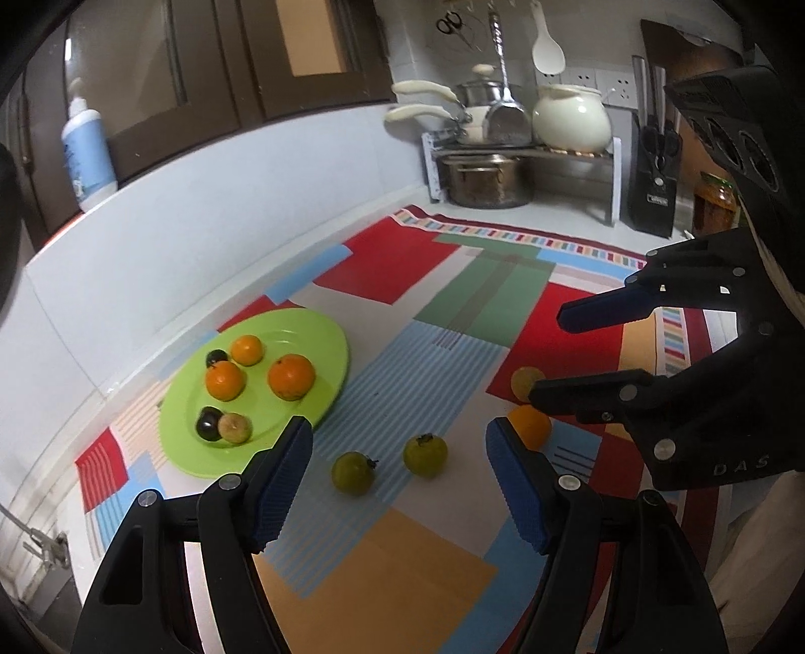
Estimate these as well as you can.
Tell me which of the green fruit at pixel [426, 453] and the round lime-green plate sits nearer to the lens. Answer in JSON.

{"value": "green fruit"}

How far back from the lens is the orange at pixel [292, 376]? Report lengths in cm. Answer in JSON.

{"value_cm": 23.9}

For my lab report, what is the width of the orange at pixel [292, 376]? Report lengths in cm. Answer in JSON.

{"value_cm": 4.0}

Not the pixel distance, the real one: how far is the green fruit at pixel [426, 453] from the round lime-green plate at pixel [306, 332]? Report lengths in cm. Answer in JSON.

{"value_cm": 19.7}

